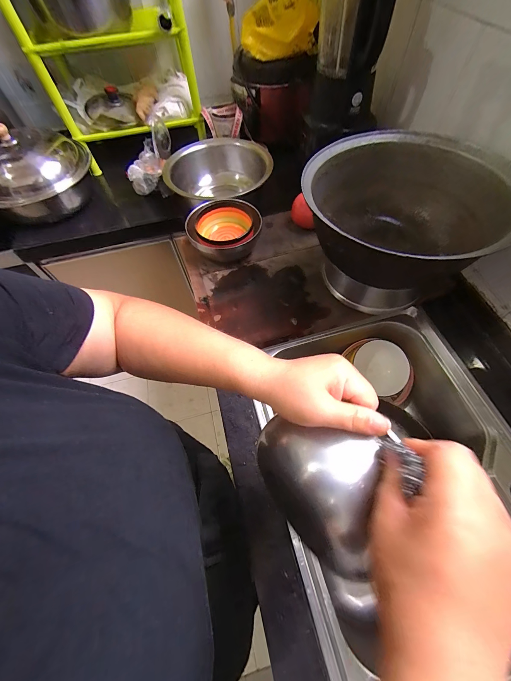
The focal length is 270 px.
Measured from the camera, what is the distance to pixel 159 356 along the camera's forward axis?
273 millimetres

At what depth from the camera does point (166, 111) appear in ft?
2.865

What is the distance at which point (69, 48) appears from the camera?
77.7 centimetres

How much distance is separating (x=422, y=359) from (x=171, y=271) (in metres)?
0.861

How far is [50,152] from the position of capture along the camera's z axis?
821 mm

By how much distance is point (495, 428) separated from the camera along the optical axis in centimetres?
47.2

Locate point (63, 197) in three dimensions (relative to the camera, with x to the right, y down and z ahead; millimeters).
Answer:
(-561, -418, 807)

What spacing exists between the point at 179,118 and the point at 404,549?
118.8 centimetres

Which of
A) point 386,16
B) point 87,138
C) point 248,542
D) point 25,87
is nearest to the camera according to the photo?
point 248,542

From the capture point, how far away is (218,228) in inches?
27.21

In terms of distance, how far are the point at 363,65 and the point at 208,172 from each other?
483 millimetres

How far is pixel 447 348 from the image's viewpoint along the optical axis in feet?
1.881

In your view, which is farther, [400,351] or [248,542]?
[400,351]

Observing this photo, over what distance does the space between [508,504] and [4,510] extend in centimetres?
63.8

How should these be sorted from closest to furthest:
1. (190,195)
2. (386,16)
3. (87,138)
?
(386,16), (190,195), (87,138)

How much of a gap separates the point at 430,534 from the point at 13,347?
11.30 inches

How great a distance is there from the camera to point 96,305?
281 mm

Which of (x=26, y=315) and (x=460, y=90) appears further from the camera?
(x=460, y=90)

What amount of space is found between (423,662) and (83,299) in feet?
1.102

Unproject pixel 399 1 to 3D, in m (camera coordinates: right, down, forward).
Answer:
(0.304, -0.711, 0.564)

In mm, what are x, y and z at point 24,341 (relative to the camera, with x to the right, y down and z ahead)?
(-174, 1, 206)

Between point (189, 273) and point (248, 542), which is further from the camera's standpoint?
point (189, 273)

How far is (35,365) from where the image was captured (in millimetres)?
207
